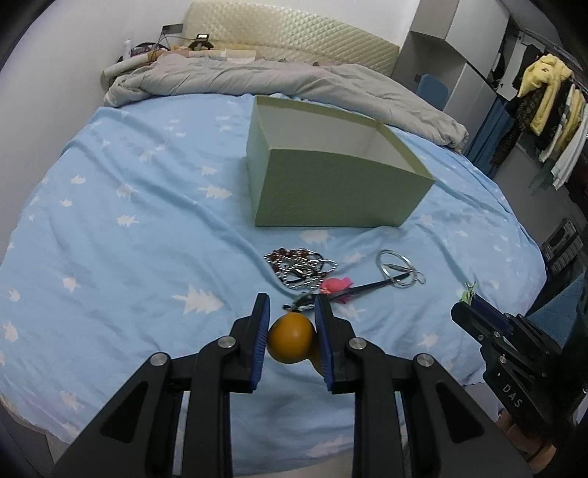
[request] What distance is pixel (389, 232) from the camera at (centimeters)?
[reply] 31.3
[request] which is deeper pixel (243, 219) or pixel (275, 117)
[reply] pixel (275, 117)
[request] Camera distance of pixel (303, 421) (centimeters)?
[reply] 14.6
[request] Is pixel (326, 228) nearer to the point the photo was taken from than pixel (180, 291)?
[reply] no
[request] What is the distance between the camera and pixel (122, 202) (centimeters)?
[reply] 24.2
